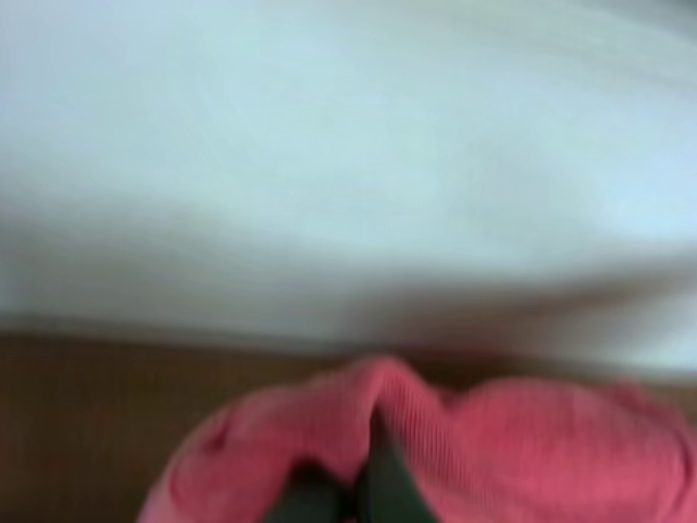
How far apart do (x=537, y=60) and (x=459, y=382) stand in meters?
0.365

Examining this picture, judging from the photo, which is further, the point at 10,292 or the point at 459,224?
the point at 10,292

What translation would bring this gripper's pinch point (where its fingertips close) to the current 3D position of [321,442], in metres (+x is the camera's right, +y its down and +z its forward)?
(-0.005, -0.005, -0.020)

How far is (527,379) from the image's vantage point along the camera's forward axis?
561 millimetres

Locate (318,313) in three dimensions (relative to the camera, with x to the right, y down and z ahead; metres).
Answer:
(-0.030, 0.051, 0.472)

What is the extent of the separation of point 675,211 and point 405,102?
0.262 meters

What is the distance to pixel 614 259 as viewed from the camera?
1.423ft

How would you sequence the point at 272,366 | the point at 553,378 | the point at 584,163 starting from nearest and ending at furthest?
the point at 584,163 < the point at 272,366 < the point at 553,378

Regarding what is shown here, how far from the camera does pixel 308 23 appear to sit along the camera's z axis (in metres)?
0.244

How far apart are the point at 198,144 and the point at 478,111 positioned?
0.583 ft

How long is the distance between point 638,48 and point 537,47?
0.199 feet

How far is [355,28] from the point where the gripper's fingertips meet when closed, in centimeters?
21.9

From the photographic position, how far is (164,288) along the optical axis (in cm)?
42.7

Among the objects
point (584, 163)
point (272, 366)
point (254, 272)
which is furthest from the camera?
point (272, 366)

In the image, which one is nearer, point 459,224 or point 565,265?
point 459,224

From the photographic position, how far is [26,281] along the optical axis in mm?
408

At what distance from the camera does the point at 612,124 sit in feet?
1.008

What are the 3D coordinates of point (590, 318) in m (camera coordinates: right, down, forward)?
(0.267, 0.063, 0.515)

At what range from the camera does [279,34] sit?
0.809ft

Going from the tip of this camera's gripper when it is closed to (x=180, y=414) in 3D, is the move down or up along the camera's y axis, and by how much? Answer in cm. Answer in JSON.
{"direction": "down", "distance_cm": 10.5}

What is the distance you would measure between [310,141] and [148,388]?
28.1cm

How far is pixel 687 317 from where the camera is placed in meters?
0.529

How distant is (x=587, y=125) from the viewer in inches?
12.09

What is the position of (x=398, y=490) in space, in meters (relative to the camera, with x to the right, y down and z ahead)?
(0.007, 0.030, 0.061)

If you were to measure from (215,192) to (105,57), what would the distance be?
0.109 metres

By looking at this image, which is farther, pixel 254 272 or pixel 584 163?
pixel 254 272

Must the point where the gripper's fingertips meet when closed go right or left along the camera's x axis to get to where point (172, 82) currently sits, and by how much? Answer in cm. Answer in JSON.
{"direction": "left", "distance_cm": 9.9}
